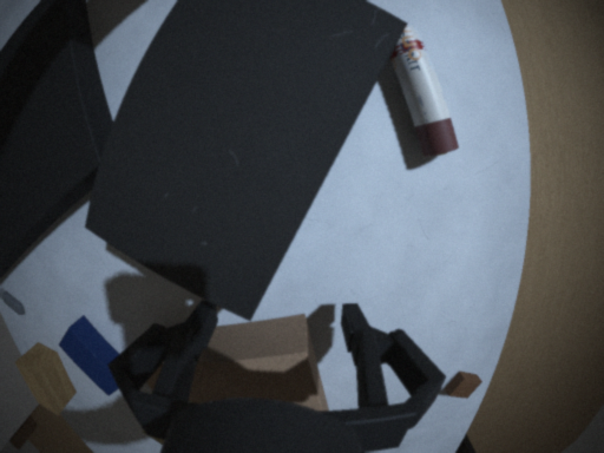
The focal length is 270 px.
Which has the lower depth value, the plug @ (12,302) or the box @ (258,363)? box
The block @ (90,353) vs the battery @ (424,94): is the first one farther from the camera? yep
Distance between the surface at (435,158) and the block @ (90,353) please
(Unit: centimetres) Leave out the unit. 28.3
In this picture, how far from the camera is the surface at (192,251)? (Unit: centimetres) Leave out the unit. 9.7
distance camera the surface at (518,196)
(Unit: centimetres) Leave out the unit. 14.5
